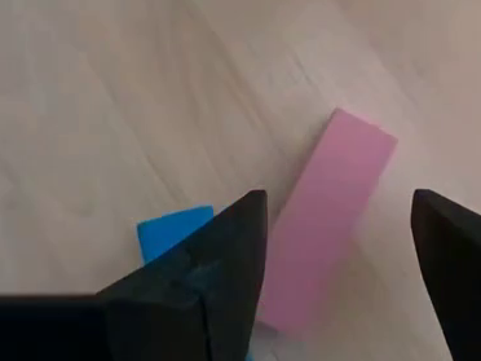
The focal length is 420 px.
Operator: The pink bar width, in centimetres? Use a full sentence.
Robot: A gripper closing on the pink bar needs an opening of about 2.6 centimetres.
Operator: How far does the camera sit from the pink bar, in centimetres? Use a full sentence.
Robot: Relative to the camera, the pink bar sits at a depth of 14.5 centimetres.
Operator: What is the real-world size of the pink bar at its longest, in centimetres? Use a full sentence.
Robot: Physically, the pink bar is about 8.5 centimetres in length.
